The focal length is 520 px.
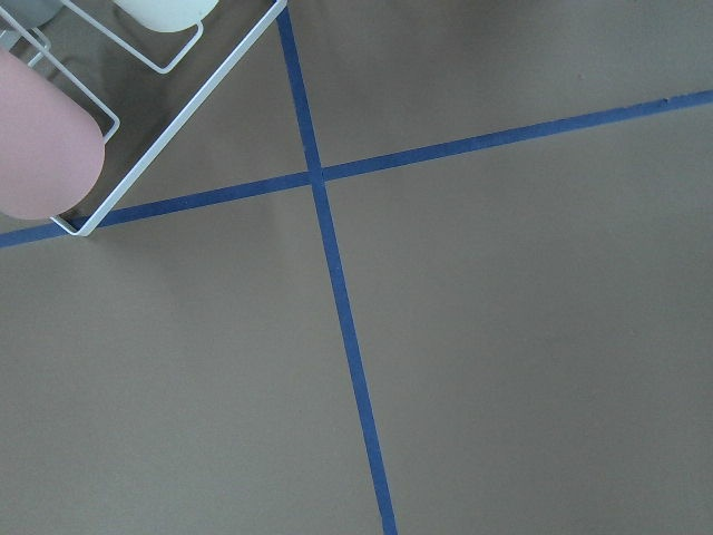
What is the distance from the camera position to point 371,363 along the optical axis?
37.5cm

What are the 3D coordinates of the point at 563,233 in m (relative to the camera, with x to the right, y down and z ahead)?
(0.150, -0.027, 0.378)

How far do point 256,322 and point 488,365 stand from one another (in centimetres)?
17.1

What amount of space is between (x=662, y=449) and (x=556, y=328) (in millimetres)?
121

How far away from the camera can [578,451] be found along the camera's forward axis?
38.0cm

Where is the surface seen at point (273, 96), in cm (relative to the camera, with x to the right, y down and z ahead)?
(-6.0, -12.5, 37.1)

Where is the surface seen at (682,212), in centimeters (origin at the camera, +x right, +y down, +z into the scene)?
(24.0, -4.3, 38.1)

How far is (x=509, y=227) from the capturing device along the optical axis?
377mm

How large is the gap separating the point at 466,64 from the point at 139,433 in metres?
0.35

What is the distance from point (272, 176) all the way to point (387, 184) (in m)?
0.08

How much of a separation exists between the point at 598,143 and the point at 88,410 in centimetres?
41.6

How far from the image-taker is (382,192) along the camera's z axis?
37.4 centimetres

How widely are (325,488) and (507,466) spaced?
133 millimetres

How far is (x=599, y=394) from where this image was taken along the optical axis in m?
0.38

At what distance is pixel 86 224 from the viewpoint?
357 mm

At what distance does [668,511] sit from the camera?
0.38m

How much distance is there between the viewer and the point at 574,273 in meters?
0.38

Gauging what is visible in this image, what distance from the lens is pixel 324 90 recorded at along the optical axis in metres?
0.37
